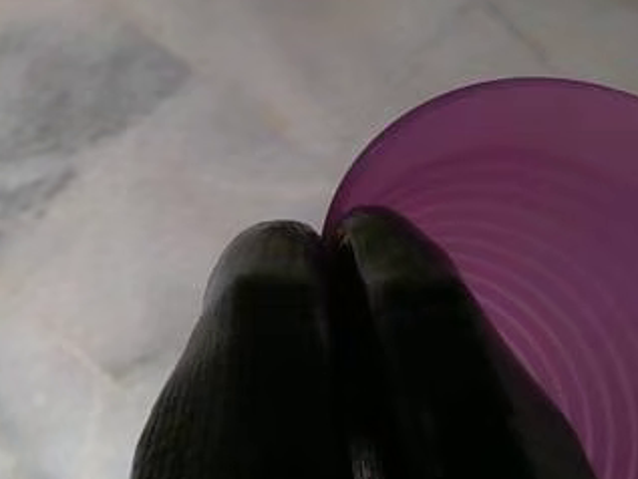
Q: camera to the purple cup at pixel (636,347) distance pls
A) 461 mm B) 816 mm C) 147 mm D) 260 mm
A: C) 147 mm
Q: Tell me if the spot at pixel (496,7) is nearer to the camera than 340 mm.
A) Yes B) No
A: B) No
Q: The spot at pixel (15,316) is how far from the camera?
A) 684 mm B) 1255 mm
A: A) 684 mm
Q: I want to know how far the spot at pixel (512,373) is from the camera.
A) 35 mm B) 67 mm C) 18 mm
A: B) 67 mm
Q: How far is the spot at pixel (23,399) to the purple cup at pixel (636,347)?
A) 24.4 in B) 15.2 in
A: A) 24.4 in
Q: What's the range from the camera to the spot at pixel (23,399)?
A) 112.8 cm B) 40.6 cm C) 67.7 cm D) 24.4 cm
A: C) 67.7 cm
